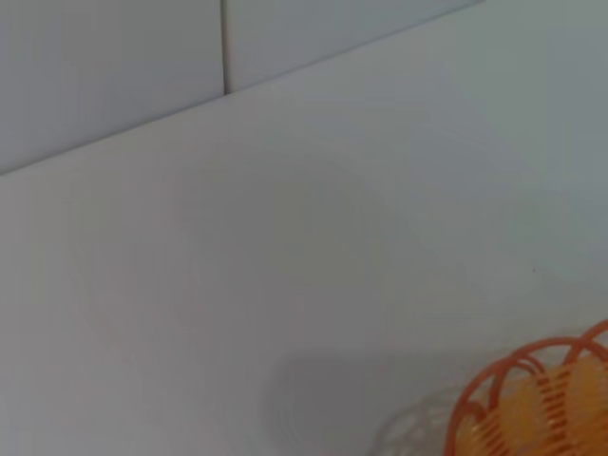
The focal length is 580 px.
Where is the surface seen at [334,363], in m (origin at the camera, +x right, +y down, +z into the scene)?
(0.016, 0.058, 0.255)

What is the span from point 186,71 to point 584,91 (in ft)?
0.893

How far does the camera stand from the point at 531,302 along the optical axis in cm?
28.3

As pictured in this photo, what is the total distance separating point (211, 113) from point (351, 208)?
115 mm

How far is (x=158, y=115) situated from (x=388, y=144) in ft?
0.464

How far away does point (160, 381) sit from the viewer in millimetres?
246

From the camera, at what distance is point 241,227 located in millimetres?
306

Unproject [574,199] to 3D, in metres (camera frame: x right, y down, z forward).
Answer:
(0.158, -0.018, 0.333)

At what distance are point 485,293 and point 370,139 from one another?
12.5 cm

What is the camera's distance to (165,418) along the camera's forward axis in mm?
235

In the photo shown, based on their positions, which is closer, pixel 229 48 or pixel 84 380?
pixel 84 380

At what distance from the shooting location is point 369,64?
41.5 centimetres

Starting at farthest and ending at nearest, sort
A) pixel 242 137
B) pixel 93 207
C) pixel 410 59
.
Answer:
1. pixel 410 59
2. pixel 242 137
3. pixel 93 207

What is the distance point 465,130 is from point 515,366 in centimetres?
16.8

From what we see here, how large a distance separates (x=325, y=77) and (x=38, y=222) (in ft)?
0.687

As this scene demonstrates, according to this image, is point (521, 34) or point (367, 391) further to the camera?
point (521, 34)

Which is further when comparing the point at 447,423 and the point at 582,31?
the point at 582,31

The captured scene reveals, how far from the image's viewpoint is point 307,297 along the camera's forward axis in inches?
10.93

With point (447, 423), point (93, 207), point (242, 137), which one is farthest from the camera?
point (242, 137)

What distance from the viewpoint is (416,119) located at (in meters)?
0.377

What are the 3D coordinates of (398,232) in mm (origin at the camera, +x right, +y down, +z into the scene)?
(54, 1, 309)

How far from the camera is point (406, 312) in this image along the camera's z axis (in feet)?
0.904

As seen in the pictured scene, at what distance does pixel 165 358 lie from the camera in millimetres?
253
